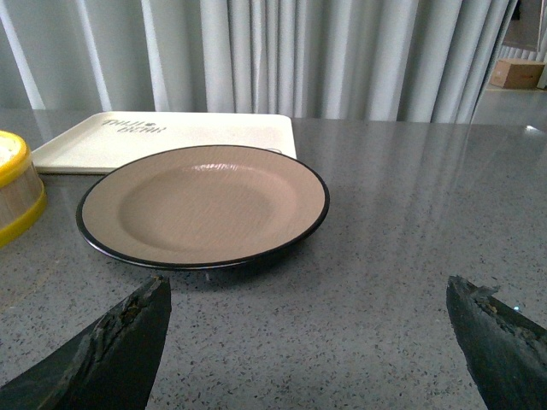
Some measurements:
**Question:** Of the two, the spot at pixel x=146, y=230 and the spot at pixel x=232, y=193, which one is farther back?
**Answer:** The spot at pixel x=232, y=193.

**Question:** So how far away from us is the spot at pixel x=502, y=211 in this picture?
**Answer:** 15.6 inches.

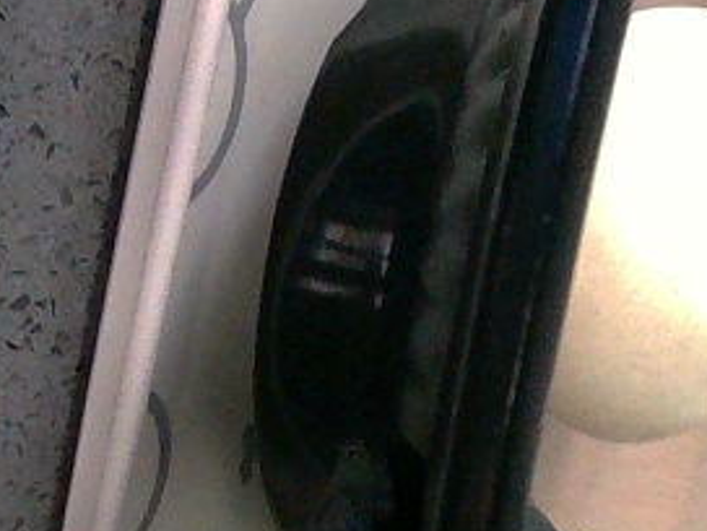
**Question:** Of the two, the spot at pixel x=123, y=183 and the spot at pixel x=518, y=480, which one is farther back?
**Answer:** The spot at pixel x=123, y=183.

**Question:** So how far away from us is the spot at pixel x=230, y=240 in this picture?
**Answer:** 5.8 inches.

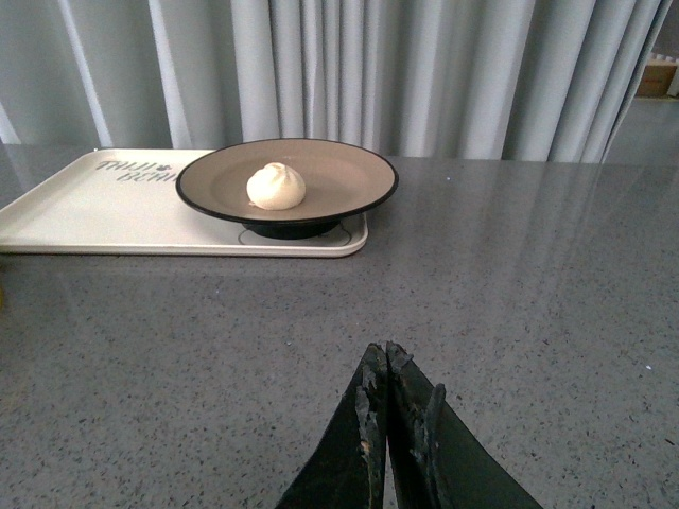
**Question:** Of the two, the spot at pixel x=101, y=20 and the spot at pixel x=577, y=278, which one is farther back?
**Answer:** The spot at pixel x=101, y=20.

**Question:** So how far away from us is the spot at pixel x=327, y=369 in this picture?
**Answer:** 11.1 inches.

